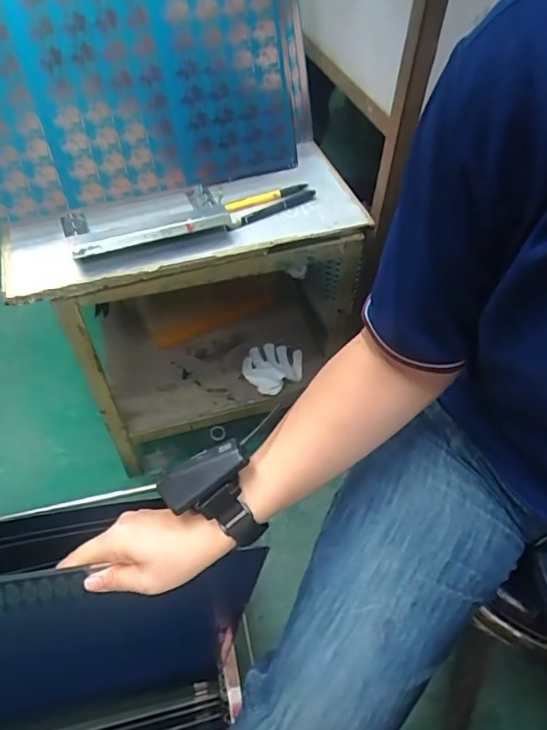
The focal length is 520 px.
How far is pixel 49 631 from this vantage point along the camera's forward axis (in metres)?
0.60

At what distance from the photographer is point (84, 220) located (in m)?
0.65

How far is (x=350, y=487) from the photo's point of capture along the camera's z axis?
50.4cm

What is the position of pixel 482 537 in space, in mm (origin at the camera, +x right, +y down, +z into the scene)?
(184, 152, 456)

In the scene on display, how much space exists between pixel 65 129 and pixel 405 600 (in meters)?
0.63

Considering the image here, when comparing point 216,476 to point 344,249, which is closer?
point 216,476

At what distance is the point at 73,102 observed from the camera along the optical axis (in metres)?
0.63

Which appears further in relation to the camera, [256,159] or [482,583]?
[256,159]

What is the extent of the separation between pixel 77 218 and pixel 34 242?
2.61 inches

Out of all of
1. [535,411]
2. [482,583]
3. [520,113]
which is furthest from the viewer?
[482,583]

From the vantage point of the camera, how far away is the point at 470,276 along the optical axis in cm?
28.4

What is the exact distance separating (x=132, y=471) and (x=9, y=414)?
312 mm

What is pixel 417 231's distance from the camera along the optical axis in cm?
29.9

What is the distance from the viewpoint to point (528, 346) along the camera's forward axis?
0.28 m

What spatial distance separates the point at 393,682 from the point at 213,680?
318 mm

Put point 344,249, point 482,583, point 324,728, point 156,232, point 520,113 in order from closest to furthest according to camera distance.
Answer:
point 520,113
point 324,728
point 482,583
point 156,232
point 344,249

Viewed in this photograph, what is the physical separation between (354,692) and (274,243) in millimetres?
491

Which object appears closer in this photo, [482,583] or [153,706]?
[482,583]

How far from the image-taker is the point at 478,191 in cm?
25.2

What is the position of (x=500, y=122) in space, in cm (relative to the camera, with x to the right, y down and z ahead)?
(10.0, -10.7, 22.9)

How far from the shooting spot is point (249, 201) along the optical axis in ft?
2.28

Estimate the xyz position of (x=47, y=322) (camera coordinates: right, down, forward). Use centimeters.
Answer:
(-52.2, -9.8, 119.6)

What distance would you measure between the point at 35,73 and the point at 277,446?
20.79 inches
